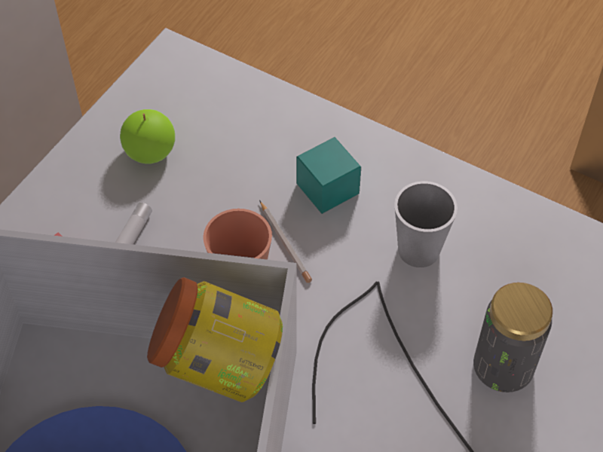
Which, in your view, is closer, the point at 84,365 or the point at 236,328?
the point at 236,328

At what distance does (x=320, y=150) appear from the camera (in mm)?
1259

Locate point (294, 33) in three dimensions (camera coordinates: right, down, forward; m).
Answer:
(-0.015, -0.399, 2.305)

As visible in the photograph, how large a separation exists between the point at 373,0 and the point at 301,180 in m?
1.175

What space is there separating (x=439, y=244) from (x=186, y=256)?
0.301 meters

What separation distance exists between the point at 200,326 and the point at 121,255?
15.3 centimetres

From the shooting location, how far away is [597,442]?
3.647ft

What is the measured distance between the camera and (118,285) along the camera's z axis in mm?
1094

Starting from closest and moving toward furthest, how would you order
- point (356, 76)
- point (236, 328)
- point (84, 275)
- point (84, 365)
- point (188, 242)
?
point (236, 328) < point (84, 275) < point (84, 365) < point (188, 242) < point (356, 76)

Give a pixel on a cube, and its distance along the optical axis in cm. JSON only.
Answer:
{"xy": [328, 175], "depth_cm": 123.9}

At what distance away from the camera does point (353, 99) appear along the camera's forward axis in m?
2.200

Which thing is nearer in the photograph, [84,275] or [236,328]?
[236,328]

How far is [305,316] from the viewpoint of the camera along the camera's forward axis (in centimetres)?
119.5

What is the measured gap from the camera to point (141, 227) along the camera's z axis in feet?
4.097

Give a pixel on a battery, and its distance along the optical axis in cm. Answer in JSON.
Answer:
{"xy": [135, 224], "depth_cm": 124.3}

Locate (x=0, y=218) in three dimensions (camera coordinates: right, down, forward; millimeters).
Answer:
(-343, -9, 1269)

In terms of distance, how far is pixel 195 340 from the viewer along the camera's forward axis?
934 millimetres

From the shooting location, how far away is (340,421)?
112.4 centimetres

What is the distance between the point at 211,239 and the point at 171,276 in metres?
0.118
